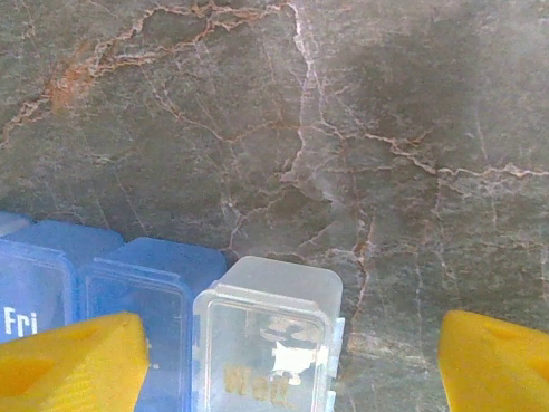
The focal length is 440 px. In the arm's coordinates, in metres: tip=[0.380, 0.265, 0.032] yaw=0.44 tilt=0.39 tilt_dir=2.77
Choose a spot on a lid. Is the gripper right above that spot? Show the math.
Lid: pixel (23, 271)
Going straight down, the gripper lands at: (291, 332)
Gap right in the picture ~ -0.060 m
Gap up in the picture ~ 0.011 m
Picture right, in the arm's axes = (cos(yaw), sin(yaw)) = (cos(0.44), sin(0.44)) = (0.905, 0.426)
Picture up, in the arm's axes = (-sin(yaw), cos(yaw)) = (-0.426, 0.905)
Move = gap right * picture right + gap up * picture up = -0.060 * (0.905, 0.426) + 0.011 * (-0.426, 0.905) = (-0.059, -0.016) m
Target = tip + move = (0.380, 0.265) + (-0.059, -0.016) = (0.321, 0.249) m
Length of the move = sqrt((-0.059)**2 + (-0.016)**2) = 0.061 m
Lined up (within 0.02 m)? 0.061 >= 0.02, so no
